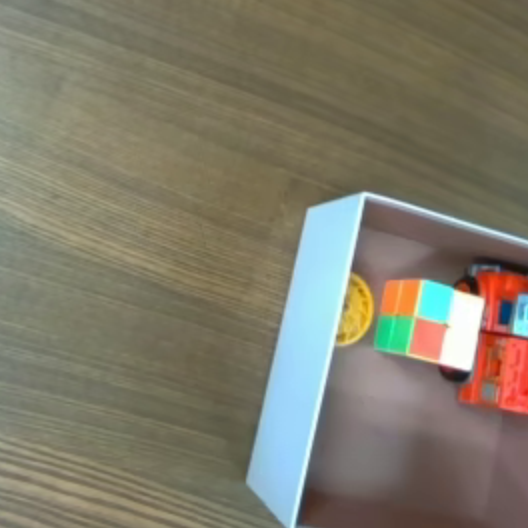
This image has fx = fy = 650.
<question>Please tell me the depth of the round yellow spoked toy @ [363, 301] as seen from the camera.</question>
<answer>Looks like 45.5 cm.</answer>
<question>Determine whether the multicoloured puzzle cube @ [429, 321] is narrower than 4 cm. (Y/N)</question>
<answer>N</answer>
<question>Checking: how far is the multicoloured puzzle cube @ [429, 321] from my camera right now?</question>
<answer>41.8 cm, roughly.</answer>
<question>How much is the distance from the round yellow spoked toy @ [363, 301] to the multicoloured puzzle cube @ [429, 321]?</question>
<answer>Looks like 5.3 cm.</answer>
